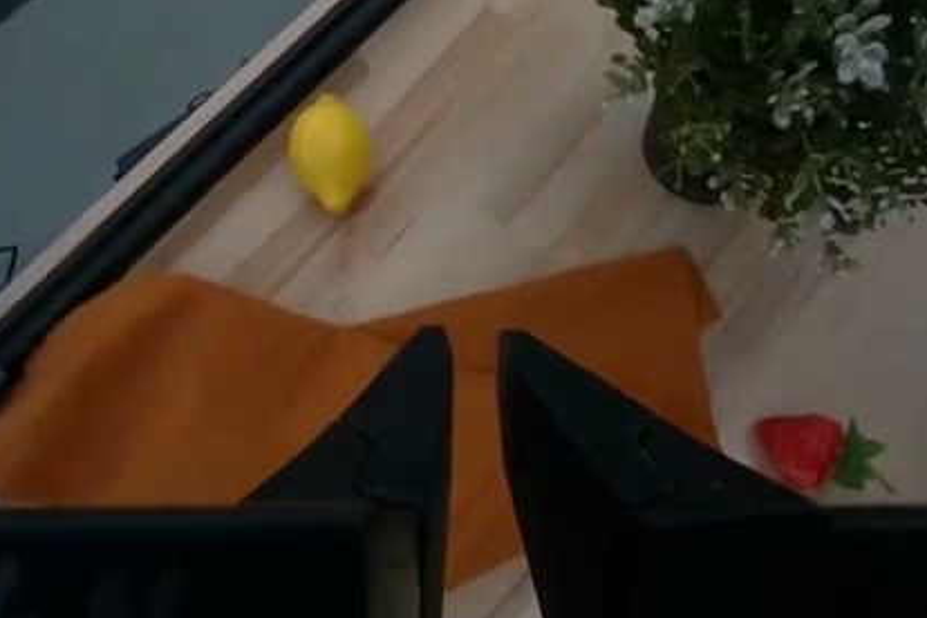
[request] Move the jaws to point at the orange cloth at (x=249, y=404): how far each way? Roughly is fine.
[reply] Left 8 centimetres; down 12 centimetres.
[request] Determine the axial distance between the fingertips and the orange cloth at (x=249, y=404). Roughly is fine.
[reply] About 18 centimetres.
